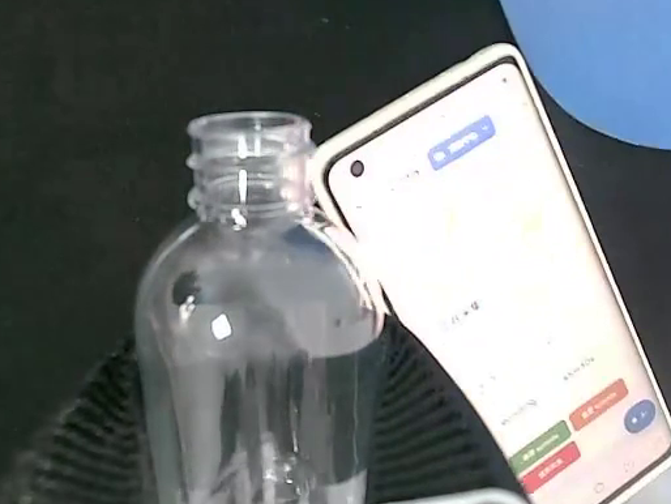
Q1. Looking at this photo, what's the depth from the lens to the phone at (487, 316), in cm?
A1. roughly 19.7cm

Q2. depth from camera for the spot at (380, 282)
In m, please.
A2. roughly 0.184m

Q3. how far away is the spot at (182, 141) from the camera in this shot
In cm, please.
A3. roughly 15.8cm

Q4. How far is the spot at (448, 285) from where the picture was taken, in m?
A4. roughly 0.191m

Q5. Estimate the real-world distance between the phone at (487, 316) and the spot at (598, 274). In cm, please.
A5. roughly 4.3cm

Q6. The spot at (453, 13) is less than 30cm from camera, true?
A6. yes

